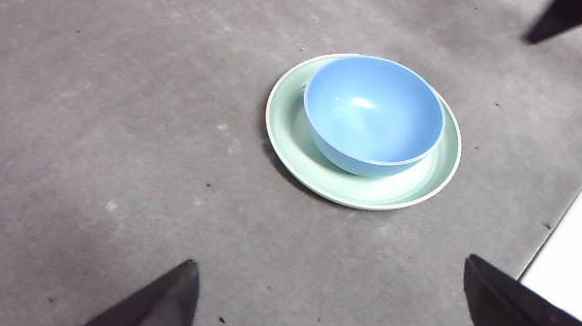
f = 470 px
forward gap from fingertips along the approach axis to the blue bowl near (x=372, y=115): 0.385 m
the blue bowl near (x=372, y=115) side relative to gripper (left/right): right
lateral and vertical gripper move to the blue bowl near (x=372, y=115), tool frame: right: 0.041 m, then down: 0.062 m
